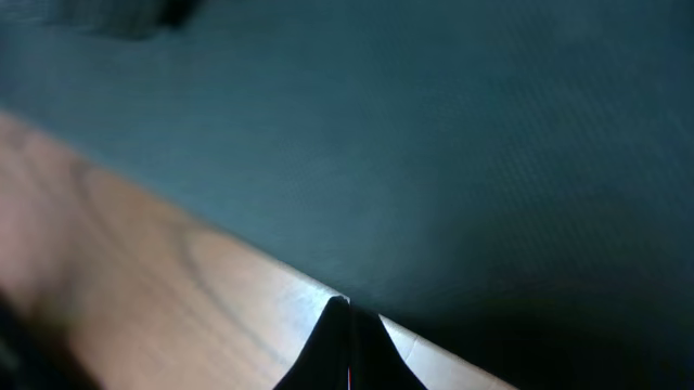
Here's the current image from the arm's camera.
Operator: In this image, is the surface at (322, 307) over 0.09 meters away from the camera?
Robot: Yes.
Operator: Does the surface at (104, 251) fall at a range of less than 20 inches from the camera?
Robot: Yes.
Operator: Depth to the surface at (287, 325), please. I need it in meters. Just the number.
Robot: 0.181
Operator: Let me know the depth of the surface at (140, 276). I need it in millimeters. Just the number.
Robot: 234
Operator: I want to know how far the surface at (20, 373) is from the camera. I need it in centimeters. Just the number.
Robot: 28.7
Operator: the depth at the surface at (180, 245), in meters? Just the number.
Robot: 0.213
